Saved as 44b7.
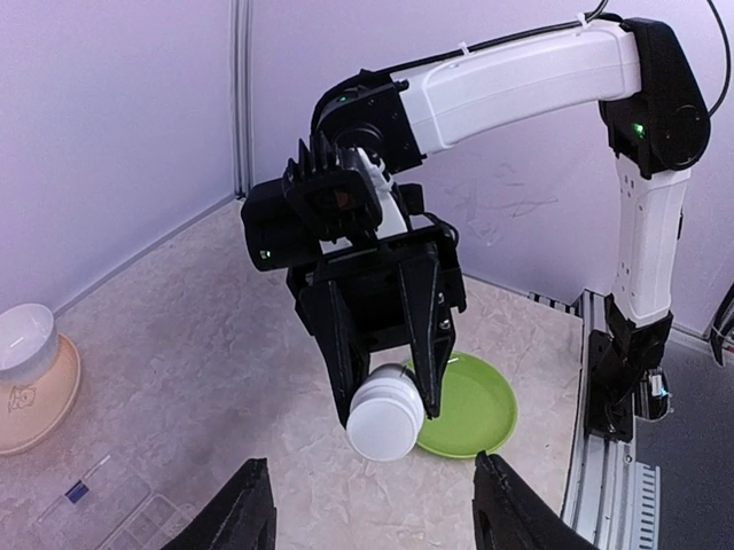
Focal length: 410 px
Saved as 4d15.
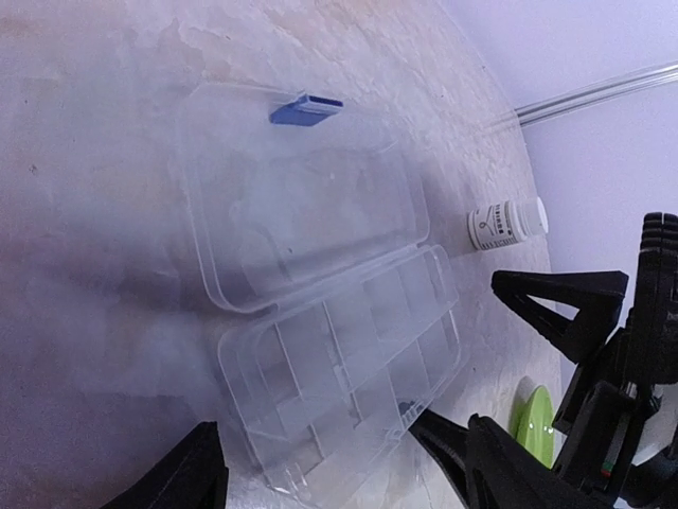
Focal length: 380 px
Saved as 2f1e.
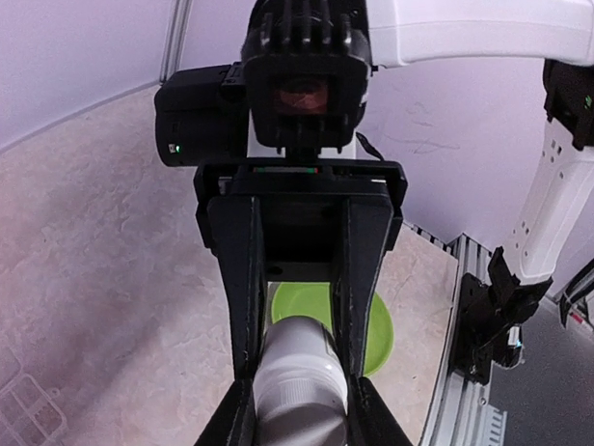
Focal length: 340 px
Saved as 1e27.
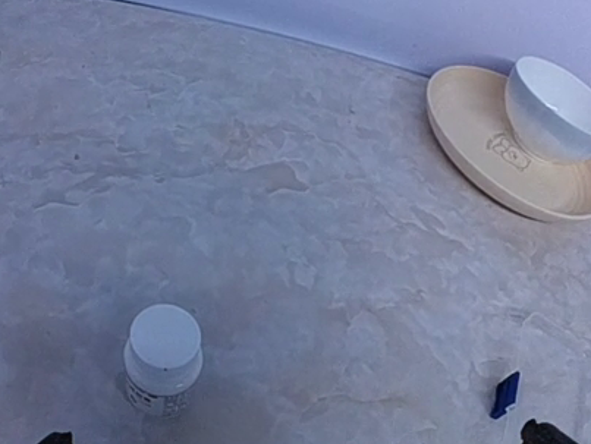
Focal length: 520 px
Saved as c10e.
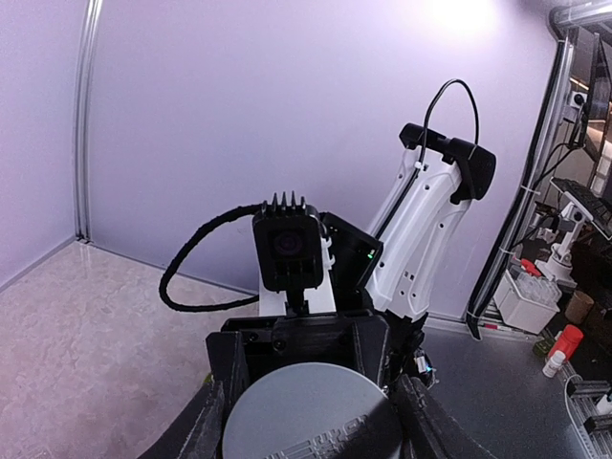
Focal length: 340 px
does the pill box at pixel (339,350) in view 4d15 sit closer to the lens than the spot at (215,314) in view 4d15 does nope
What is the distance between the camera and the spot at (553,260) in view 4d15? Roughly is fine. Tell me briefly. Its depth is about 65cm.
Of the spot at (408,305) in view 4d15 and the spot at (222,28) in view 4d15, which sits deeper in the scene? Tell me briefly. The spot at (408,305) in view 4d15 is more distant.
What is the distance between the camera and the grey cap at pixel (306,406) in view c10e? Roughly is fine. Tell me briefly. 8cm, roughly.
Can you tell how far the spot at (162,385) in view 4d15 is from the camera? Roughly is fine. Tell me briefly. I'd estimate 9cm.
